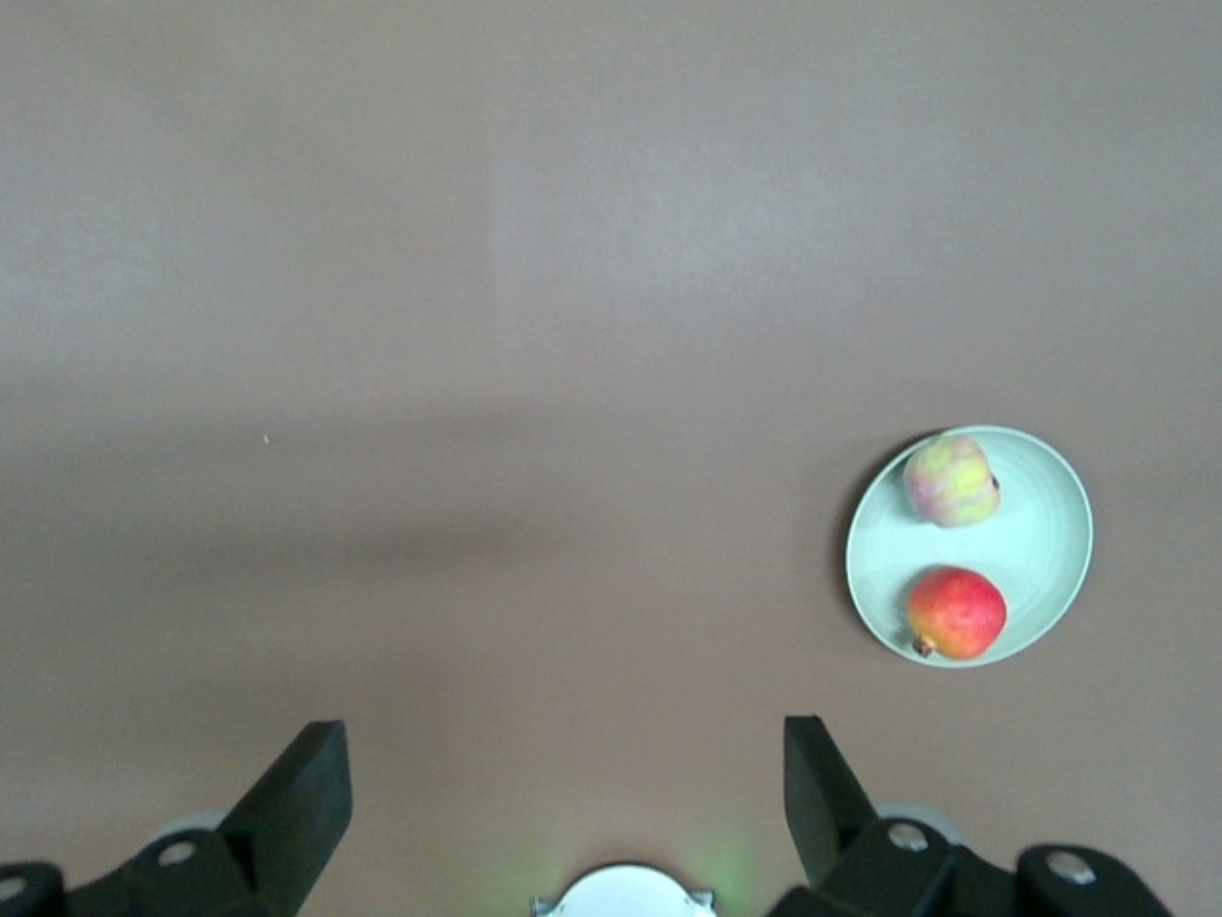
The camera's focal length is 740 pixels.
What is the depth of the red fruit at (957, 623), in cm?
62.7
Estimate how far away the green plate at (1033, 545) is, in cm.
67.6
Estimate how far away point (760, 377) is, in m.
0.640
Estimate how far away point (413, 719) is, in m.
0.698
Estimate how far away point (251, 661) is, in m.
0.679
